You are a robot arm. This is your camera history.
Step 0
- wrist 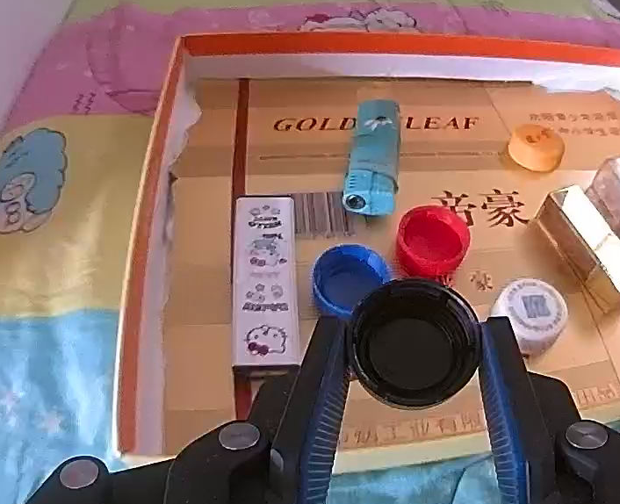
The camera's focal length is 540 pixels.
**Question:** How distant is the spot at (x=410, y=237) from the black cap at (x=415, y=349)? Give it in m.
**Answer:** 0.113

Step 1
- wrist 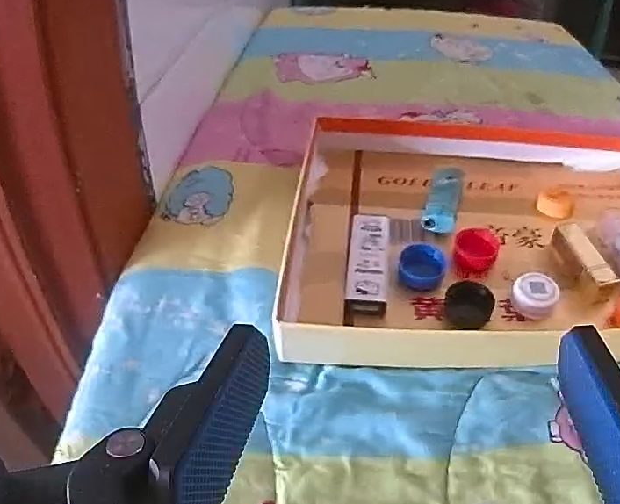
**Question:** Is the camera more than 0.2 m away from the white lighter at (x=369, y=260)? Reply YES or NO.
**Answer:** YES

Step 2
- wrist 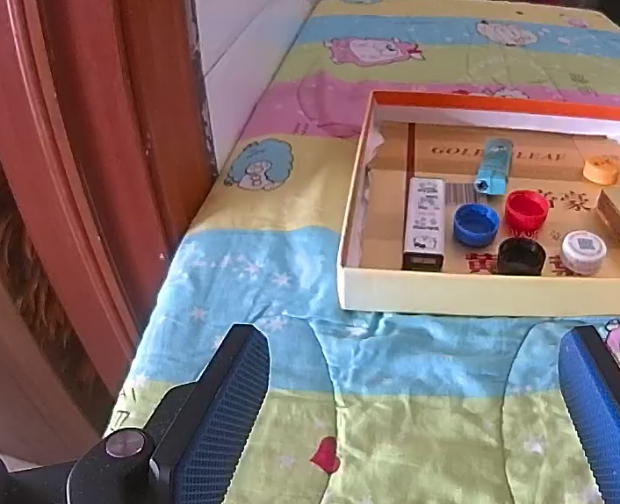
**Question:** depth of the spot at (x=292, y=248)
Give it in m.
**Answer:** 0.349

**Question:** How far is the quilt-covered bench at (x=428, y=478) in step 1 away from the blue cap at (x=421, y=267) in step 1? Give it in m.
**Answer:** 0.141

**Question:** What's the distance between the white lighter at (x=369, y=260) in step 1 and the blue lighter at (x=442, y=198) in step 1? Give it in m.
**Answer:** 0.081

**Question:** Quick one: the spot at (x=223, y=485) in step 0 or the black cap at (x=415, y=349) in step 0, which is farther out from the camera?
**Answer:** black cap at (x=415, y=349) in step 0

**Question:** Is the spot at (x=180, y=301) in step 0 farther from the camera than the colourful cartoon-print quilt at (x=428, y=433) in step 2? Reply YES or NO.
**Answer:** NO

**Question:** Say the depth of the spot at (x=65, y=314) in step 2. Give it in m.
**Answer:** 0.502

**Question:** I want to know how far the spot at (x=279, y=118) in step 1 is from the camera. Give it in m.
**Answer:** 0.501

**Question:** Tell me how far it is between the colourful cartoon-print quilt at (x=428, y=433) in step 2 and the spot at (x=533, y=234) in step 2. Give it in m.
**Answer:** 0.165

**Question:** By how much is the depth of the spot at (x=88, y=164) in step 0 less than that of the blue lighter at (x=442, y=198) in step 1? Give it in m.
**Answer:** 0.110

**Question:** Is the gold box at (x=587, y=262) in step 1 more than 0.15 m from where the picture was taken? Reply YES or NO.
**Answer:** YES

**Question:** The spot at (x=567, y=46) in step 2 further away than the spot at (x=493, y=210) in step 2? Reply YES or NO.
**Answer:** YES

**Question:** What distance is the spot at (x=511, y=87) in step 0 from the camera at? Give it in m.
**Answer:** 0.311

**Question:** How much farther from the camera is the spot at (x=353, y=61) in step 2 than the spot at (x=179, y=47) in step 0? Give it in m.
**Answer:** 0.318

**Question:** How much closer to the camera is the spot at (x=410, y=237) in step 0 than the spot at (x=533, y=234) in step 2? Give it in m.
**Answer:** 0.112

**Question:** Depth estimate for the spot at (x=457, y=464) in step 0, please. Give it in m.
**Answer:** 0.175

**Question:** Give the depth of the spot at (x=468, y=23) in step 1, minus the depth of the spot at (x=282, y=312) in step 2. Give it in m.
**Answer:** 0.448

